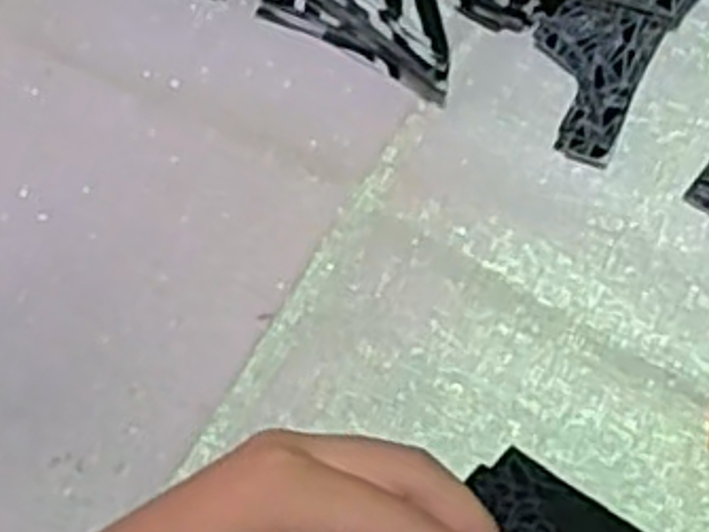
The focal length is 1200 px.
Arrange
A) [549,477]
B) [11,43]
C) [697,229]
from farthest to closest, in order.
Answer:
[11,43]
[697,229]
[549,477]

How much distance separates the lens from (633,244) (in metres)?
0.651

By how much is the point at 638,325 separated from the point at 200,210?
24.9cm

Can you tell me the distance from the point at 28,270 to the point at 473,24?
0.294 metres

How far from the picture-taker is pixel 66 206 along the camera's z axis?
689 mm

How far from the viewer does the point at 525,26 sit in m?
0.704

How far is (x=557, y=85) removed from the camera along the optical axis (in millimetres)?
688

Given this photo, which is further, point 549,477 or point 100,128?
point 100,128

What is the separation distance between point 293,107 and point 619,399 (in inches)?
9.82

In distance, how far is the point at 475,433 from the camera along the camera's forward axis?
613 mm

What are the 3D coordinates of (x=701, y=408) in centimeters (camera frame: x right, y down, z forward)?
(17.7, 7.3, 60.8)

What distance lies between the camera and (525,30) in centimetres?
70.3

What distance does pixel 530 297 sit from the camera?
642 millimetres

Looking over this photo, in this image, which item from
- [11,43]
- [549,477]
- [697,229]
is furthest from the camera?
[11,43]

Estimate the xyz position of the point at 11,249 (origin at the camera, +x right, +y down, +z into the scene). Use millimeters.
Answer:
(-192, -10, 683)

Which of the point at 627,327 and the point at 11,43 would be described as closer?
the point at 627,327

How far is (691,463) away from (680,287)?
0.315 feet

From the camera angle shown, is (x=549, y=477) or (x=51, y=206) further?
(x=51, y=206)

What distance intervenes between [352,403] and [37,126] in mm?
255

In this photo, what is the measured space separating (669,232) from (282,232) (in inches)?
8.41

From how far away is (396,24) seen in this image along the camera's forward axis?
0.662 metres

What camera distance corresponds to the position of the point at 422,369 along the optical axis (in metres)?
0.628

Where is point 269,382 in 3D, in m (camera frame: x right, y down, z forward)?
(-0.044, 0.061, 0.633)
